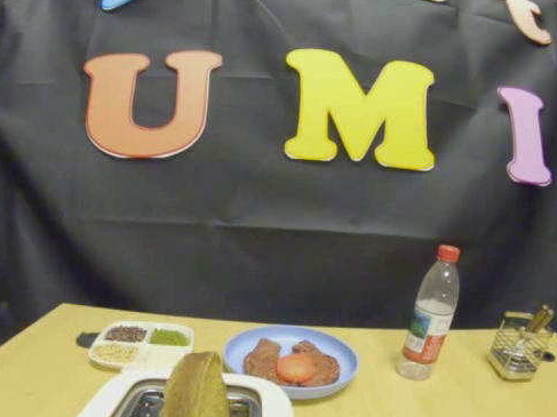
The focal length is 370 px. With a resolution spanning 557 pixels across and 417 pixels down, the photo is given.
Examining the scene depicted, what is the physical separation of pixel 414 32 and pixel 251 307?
3.057 feet

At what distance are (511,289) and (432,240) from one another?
32.8 centimetres

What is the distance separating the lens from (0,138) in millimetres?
672

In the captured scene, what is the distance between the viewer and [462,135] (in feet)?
2.785

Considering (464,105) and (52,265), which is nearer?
(52,265)

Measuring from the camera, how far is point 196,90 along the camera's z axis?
2.630ft

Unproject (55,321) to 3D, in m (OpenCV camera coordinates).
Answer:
(-0.418, 0.233, 0.570)

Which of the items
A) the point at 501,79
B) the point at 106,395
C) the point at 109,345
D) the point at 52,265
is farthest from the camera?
the point at 501,79

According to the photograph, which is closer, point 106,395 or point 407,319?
point 106,395

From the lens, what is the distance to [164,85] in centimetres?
79.5

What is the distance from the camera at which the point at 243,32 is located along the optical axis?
0.809 meters

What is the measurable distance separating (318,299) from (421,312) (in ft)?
1.156

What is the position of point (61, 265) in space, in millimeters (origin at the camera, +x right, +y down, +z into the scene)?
(-511, 140, 755)

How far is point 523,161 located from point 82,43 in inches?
47.24

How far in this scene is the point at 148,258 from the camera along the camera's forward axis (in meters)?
0.779

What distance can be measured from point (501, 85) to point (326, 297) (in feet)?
2.793

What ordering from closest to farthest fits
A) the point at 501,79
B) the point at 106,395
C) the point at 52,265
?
the point at 106,395 → the point at 52,265 → the point at 501,79

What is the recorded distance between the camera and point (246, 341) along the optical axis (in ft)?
1.848

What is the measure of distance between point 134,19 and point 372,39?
23.46 inches

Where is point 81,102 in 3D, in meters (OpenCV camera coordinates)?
(-0.453, -0.317, 0.767)

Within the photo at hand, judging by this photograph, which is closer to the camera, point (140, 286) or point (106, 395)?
point (106, 395)

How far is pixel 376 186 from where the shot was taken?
84.1cm

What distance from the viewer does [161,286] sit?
782 mm
